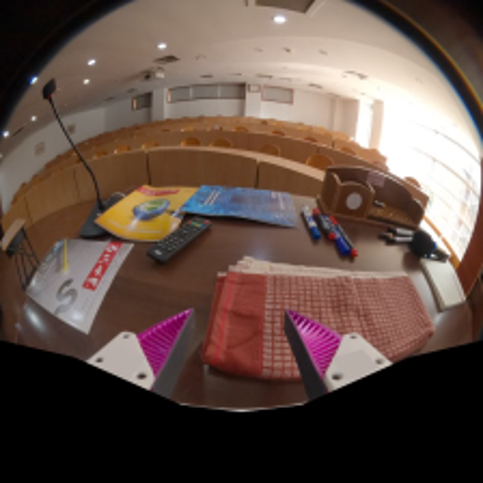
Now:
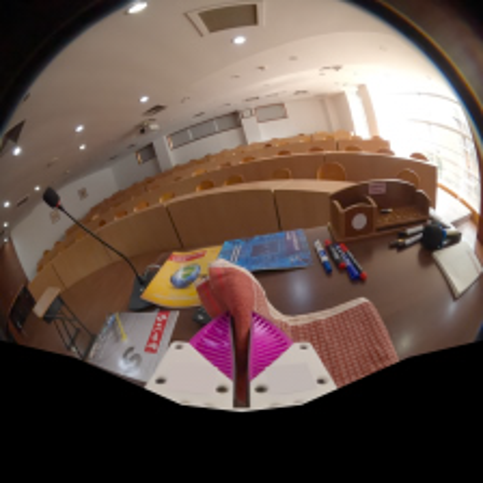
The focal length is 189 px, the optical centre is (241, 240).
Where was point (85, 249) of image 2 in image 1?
[58, 183]
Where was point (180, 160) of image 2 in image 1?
[172, 115]
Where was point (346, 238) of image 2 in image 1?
[335, 213]
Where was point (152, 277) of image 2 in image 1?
[113, 203]
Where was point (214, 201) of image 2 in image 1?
[196, 158]
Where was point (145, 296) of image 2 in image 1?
[100, 222]
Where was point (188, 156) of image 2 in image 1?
[182, 112]
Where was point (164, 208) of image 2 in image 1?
[145, 154]
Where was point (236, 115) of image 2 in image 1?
[242, 87]
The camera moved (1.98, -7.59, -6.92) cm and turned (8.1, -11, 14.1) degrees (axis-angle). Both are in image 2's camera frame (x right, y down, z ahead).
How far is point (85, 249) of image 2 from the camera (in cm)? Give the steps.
In image 1: (58, 183)
Lens distortion: too large to triangulate
Depth ≈ 278.3 cm
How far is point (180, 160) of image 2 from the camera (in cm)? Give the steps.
In image 1: (172, 115)
Lens distortion: too large to triangulate
Depth ≈ 664.2 cm
